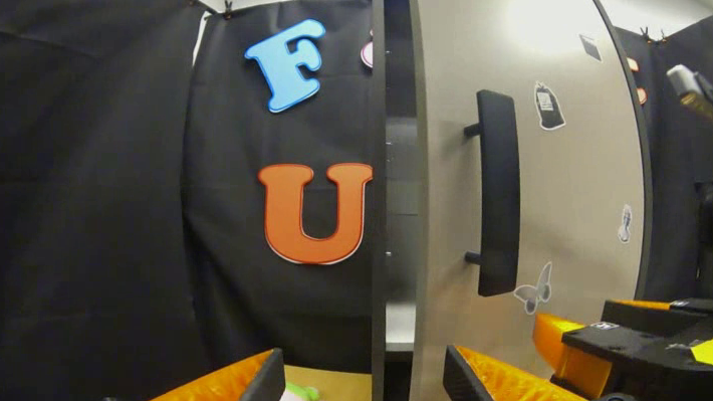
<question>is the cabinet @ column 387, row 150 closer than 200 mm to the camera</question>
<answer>No</answer>
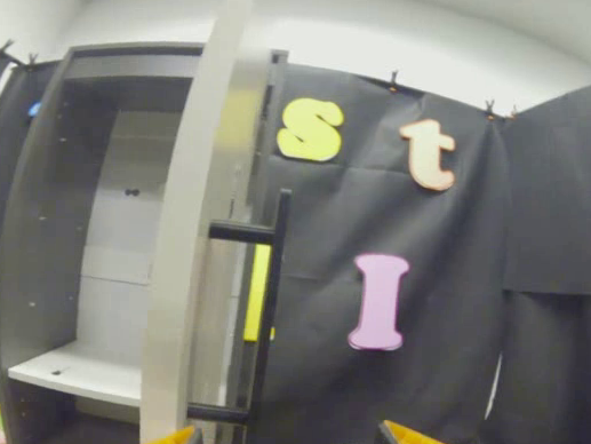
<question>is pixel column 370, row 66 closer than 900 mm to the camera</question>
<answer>No</answer>
